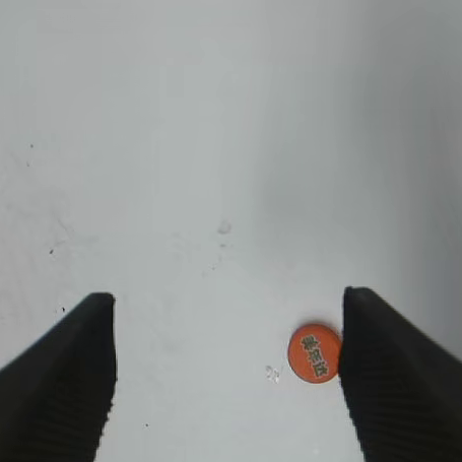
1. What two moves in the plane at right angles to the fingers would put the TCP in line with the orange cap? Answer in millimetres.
Shift it 47 mm right and 91 mm down.
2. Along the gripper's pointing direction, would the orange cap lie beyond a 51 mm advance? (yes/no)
Yes.
